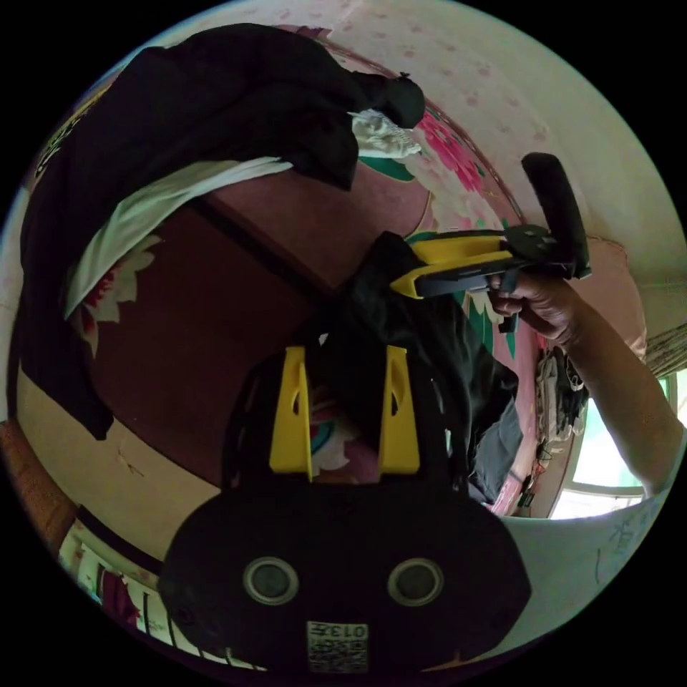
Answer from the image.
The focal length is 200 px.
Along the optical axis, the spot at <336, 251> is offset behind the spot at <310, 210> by 1in.
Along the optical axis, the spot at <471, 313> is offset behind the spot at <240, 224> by 6in.
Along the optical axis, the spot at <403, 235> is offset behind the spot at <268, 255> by 3in.
